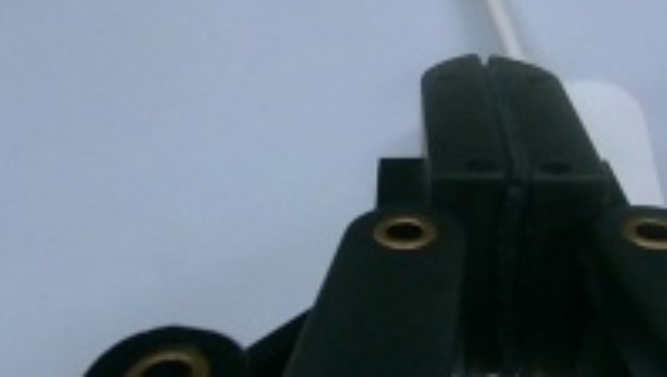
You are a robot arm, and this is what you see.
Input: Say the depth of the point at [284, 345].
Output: About 74 mm from the camera.
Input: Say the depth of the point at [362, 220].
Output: About 81 mm from the camera.
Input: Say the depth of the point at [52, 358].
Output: About 258 mm from the camera.
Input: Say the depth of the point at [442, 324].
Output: About 64 mm from the camera.
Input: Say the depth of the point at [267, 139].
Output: About 276 mm from the camera.
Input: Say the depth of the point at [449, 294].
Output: About 68 mm from the camera.
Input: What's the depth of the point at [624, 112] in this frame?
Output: Depth: 212 mm.
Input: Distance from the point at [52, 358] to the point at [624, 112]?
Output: roughly 201 mm
